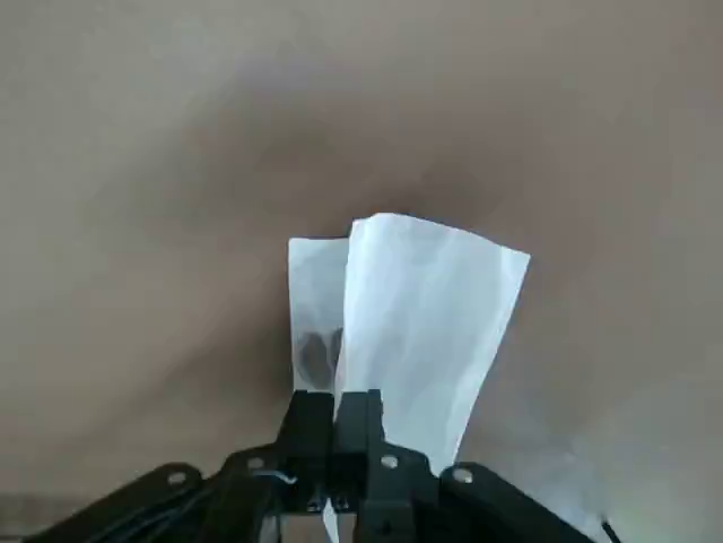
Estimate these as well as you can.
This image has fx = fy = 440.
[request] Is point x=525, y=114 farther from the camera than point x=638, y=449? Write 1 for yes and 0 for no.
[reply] 0
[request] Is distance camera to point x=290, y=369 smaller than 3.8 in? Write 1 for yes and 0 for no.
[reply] 0
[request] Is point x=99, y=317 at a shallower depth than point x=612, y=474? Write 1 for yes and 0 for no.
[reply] 1
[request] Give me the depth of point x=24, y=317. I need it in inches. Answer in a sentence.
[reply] The depth at point x=24, y=317 is 6.3 in.
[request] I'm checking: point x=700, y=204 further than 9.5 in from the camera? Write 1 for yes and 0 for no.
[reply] 0
